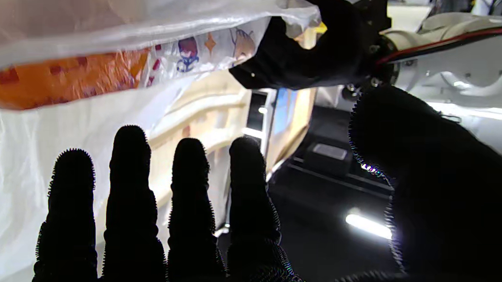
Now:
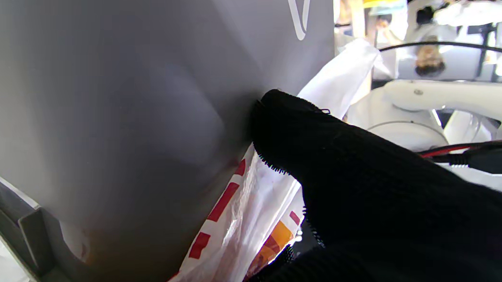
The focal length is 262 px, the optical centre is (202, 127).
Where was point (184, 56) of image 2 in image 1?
out of view
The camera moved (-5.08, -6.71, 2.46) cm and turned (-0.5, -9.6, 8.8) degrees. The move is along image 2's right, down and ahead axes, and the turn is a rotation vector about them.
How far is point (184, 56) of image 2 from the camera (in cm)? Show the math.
In image 1: out of view, so can't triangulate
Depth by eye: about 8.3 cm
